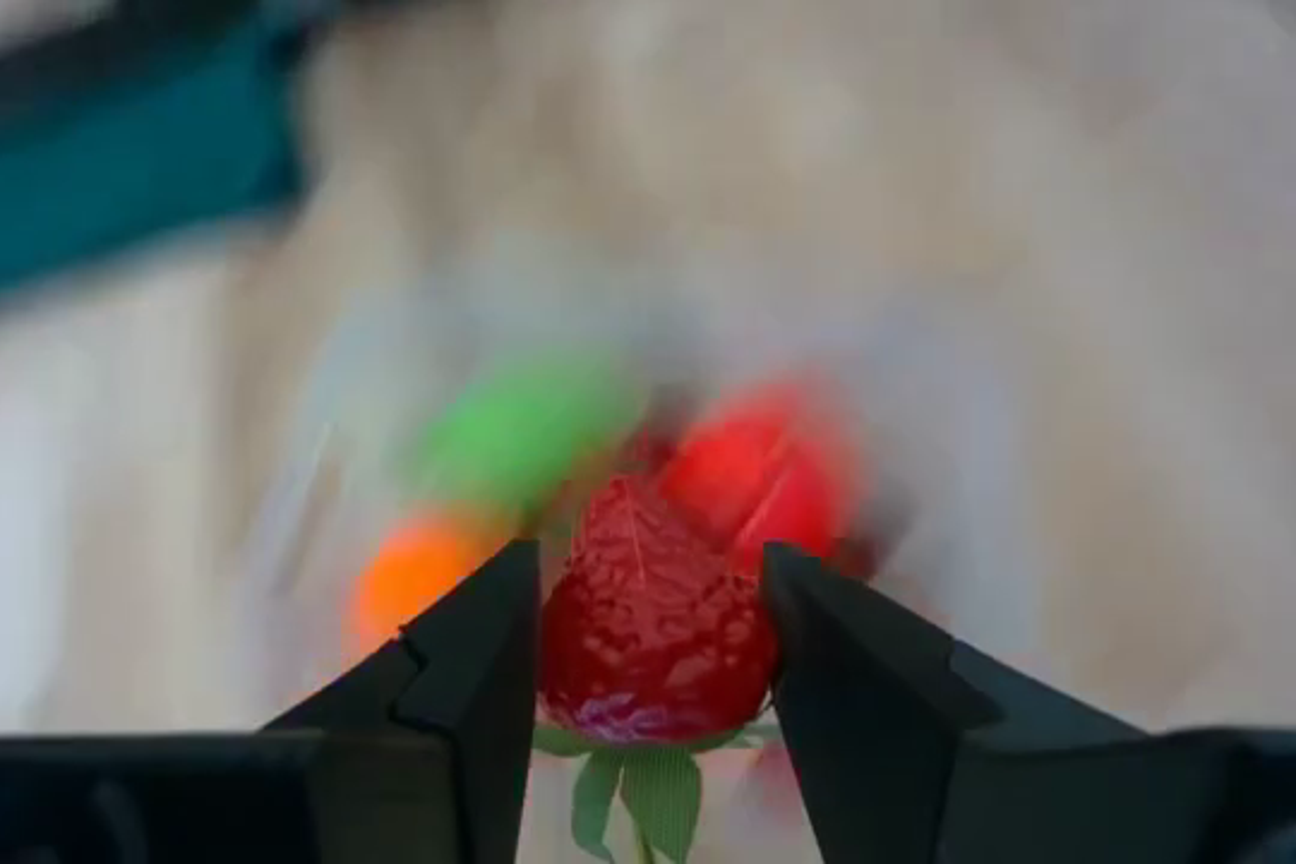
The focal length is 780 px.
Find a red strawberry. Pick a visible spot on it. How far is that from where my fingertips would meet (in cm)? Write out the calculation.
Where the fingertips would meet: pixel (649, 575), depth ~ 11.0 cm
Red strawberry: pixel (658, 649), depth ~ 9.2 cm
Ahead = object depth - fingertip depth = 9.2 - 11.0 = -1.8 cm
Right of the fingertips ~ -0.1 cm
Down from the fingertips ~ 0.6 cm
Total distance = sqrt(ahead**2 + right**2 + down**2) = sqrt((-1.8)**2 + (-0.1)**2 + 0.6**2) = 1.9 cm
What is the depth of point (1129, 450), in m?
0.24
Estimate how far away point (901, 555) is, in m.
0.25
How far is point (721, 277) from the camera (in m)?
0.29
